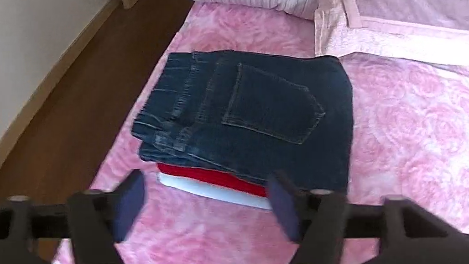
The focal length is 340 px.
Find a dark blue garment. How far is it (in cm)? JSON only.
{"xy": [250, 116], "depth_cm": 46.7}
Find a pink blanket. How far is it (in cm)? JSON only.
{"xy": [448, 139], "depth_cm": 55.6}
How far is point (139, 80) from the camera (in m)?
1.47
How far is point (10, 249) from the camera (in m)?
0.06
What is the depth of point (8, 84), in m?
1.24
